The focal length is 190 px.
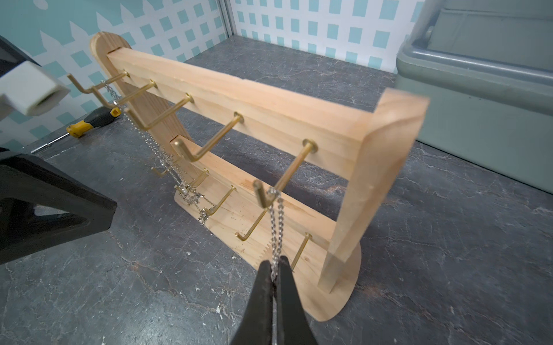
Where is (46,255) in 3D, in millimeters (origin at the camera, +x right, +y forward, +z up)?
(-308, 264, -113)

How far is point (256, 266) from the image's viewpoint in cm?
20.7

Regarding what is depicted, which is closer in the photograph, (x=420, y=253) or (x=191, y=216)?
(x=420, y=253)

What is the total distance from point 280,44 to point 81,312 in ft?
2.291

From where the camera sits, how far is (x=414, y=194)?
24.2cm

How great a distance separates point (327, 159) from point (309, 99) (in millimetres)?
24

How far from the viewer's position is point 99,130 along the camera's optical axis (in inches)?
17.03

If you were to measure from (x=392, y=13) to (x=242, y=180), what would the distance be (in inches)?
17.71

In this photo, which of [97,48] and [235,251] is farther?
[235,251]

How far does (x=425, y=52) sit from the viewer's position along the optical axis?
0.689 feet

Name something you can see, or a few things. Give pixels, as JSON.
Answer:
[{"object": "necklace", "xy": [276, 227]}]

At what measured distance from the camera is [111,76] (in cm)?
16.2

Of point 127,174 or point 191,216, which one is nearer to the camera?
point 191,216

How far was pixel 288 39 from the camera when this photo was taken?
1.922 feet

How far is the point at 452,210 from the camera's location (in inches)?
8.78

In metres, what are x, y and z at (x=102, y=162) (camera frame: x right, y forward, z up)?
(-0.319, 0.364, 0.008)

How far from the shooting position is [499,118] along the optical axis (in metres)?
0.200

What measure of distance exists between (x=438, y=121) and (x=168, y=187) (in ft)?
1.268
